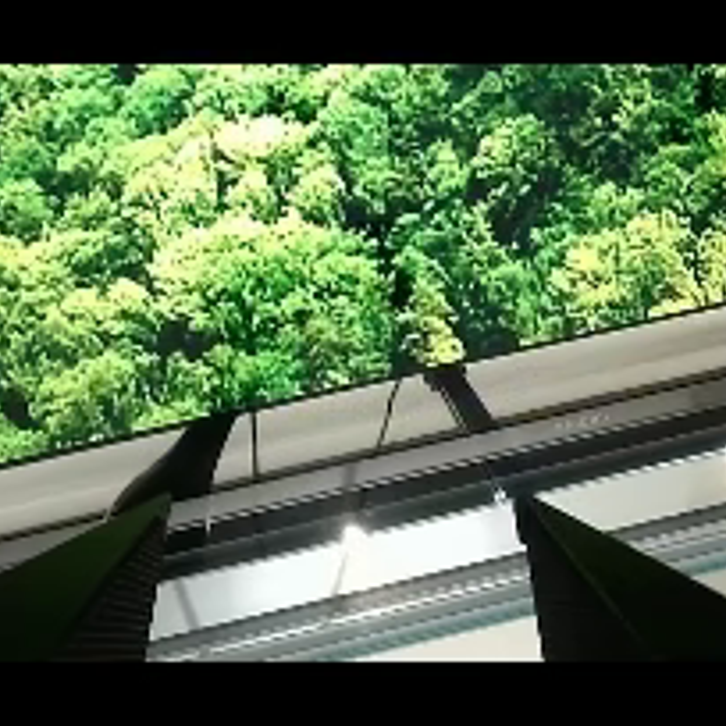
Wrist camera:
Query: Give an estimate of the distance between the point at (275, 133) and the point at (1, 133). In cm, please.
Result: 9.3cm.
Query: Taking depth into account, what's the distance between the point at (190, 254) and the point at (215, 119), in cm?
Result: 4.7cm.
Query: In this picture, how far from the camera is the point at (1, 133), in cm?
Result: 28.7cm.
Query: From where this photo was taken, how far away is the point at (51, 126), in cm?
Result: 28.8cm.
